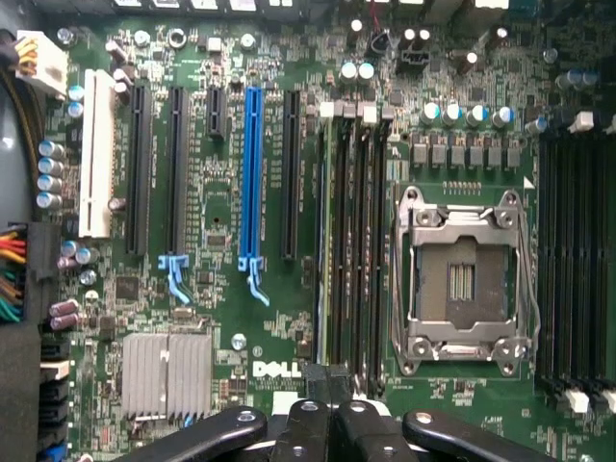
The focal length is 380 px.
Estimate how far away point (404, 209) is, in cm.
20.9
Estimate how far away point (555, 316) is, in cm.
21.0
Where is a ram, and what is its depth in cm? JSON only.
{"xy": [326, 242], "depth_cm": 20.0}
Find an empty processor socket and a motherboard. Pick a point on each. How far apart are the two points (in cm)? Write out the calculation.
Empty processor socket: at (462, 274), depth ≈ 20.8 cm
Motherboard: at (213, 319), depth ≈ 20.7 cm
Gap in the image plane ≈ 13.9 cm
Depth gap = 20.8 − 20.7 = 0.1 cm
Distance = √(gap in the image plane² + depth gap²) = √(13.9² + 0.1²) = 13.9 cm
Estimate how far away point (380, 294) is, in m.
0.206
